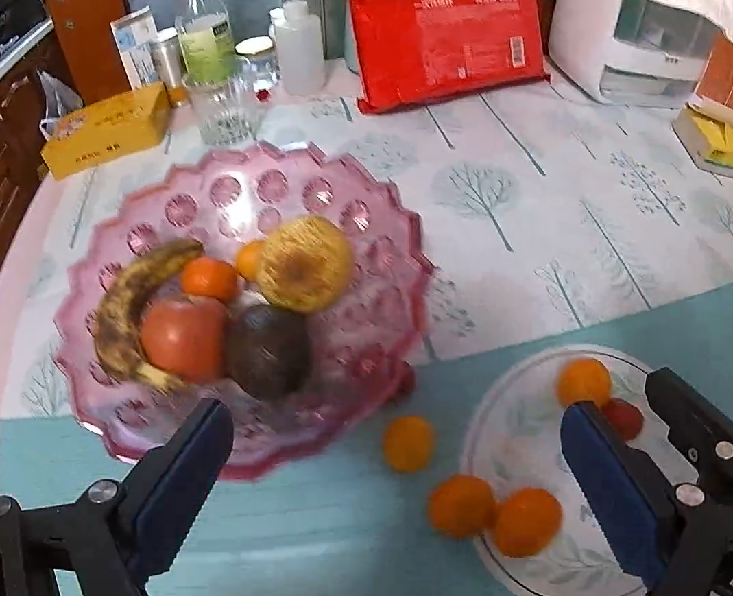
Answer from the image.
**how far is the point at (666, 432) from the point at (704, 410) in real life
I need it in m. Reply in plain English.**
The distance is about 0.214 m.

**camera to the point at (75, 23) distance pls
I need it in m. Reply in plain English.**
Roughly 0.438 m from the viewpoint.

**Any idea how far the point at (406, 437) is from the point at (170, 29)? I need it in m. Reply in plain English.**
Estimated: 0.590 m.

**How far back from the lens is the point at (170, 29)? I need it in m. Reply in plain English.**
Its depth is about 0.460 m.

**which is deeper the point at (704, 410) or the point at (319, 474)
Reply in plain English.**
The point at (319, 474) is more distant.

**What's the depth of the point at (394, 68) in this frame? I need it in m. Reply in plain English.**
Its depth is about 0.438 m.

**What's the depth of the point at (666, 432) in this frame? I need it in m. Reply in plain English.**
Roughly 0.259 m.

**How far does the point at (406, 437) lie from the point of view of this shot? I need it in m. Reply in plain English.**
I'd estimate 0.250 m.

